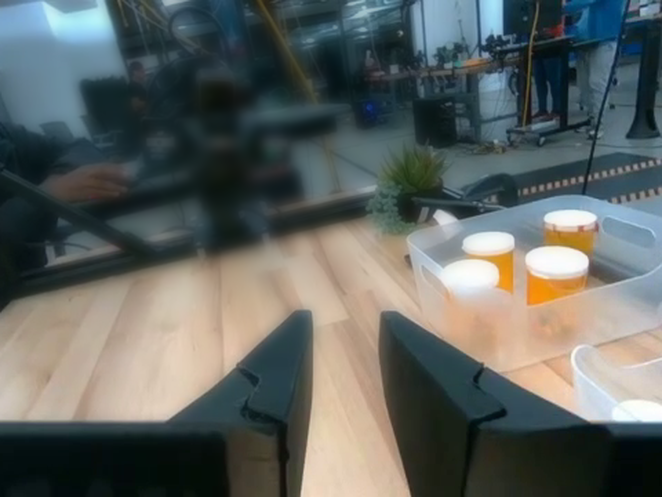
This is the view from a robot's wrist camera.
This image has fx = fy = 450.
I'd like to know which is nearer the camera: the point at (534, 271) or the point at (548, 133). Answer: the point at (534, 271)
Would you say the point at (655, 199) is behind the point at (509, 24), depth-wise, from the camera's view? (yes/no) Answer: no
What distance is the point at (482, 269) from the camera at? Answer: ~0.37 m
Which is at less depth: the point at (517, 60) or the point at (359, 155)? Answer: the point at (517, 60)
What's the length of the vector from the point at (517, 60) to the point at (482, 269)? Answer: ~4.42 m
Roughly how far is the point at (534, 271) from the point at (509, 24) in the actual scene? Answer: ~4.54 m
